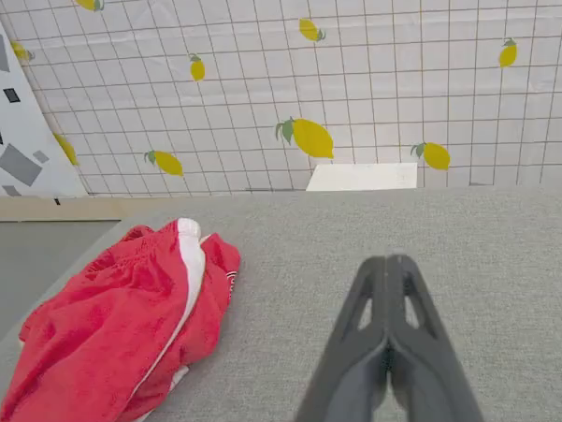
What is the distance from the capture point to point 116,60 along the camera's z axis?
38.89 inches

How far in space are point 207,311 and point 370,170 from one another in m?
0.712

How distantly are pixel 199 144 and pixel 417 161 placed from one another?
47.1 cm

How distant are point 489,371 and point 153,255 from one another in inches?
8.54

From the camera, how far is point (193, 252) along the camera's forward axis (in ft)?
0.998

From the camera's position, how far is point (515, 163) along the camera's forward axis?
876 millimetres

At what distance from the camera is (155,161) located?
1.105 m

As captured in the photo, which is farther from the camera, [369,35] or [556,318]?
[369,35]

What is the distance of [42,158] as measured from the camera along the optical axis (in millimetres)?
1180

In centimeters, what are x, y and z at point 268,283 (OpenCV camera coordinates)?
(-0.9, 5.4, 35.2)

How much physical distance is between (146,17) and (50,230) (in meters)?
0.638

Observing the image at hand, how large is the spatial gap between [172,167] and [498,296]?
916 mm

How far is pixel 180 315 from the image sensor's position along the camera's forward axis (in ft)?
0.881

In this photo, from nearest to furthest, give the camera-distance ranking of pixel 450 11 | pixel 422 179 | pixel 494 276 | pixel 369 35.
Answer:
pixel 494 276 < pixel 450 11 < pixel 369 35 < pixel 422 179

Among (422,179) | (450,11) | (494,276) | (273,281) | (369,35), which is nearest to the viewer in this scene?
(494,276)

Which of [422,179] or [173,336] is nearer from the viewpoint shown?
[173,336]

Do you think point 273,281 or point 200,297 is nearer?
point 200,297

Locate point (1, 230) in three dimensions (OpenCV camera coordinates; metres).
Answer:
(-0.724, 0.054, 1.339)

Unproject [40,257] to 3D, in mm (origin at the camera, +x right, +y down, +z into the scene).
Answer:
(-557, 111, 1185)

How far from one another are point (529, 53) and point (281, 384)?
30.22 inches

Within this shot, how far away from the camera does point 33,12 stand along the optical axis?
3.210ft

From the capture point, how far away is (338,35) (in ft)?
2.764

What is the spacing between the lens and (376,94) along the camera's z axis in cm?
88.2
